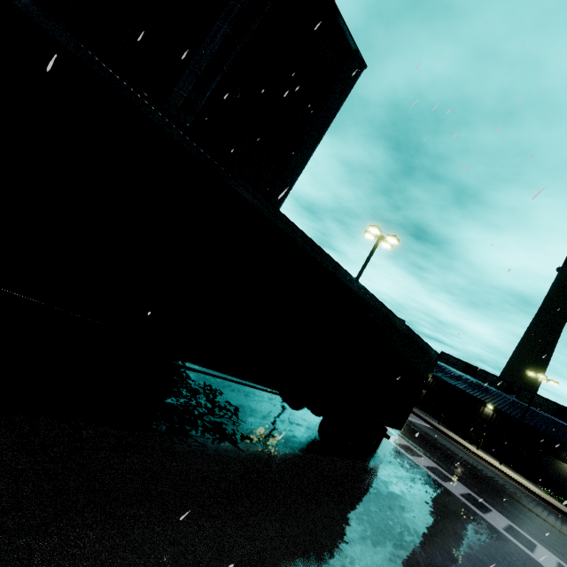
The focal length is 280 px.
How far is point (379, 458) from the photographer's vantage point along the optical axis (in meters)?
9.48

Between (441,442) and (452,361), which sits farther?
(452,361)

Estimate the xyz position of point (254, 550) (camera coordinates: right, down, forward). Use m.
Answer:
(-0.35, 3.20, 3.40)

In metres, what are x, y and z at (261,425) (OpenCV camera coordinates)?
(-0.52, 3.41, 6.79)

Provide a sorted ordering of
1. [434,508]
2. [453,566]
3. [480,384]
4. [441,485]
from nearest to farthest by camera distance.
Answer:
[453,566] < [434,508] < [441,485] < [480,384]

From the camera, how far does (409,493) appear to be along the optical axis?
26.1 ft

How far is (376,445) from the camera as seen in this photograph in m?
8.72

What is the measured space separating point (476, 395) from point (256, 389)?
42.8m

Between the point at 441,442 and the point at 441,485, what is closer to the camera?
the point at 441,485

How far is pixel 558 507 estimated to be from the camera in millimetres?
22125

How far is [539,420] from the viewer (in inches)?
1428

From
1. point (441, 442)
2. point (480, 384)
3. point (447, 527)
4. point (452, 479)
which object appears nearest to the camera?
point (447, 527)

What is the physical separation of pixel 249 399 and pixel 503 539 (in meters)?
9.10

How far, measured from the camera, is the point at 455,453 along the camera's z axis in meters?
20.8

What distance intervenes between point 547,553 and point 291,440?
11120 millimetres

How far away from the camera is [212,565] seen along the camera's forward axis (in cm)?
294

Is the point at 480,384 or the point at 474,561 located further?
the point at 480,384

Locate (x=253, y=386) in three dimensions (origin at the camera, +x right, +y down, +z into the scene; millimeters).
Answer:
(-947, 3294, 9047)

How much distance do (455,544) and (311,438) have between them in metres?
3.89

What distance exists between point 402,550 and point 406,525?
3.71 ft

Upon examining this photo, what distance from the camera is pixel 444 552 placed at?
5918mm

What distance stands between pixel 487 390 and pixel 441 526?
45.2 m

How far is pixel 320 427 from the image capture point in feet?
25.8
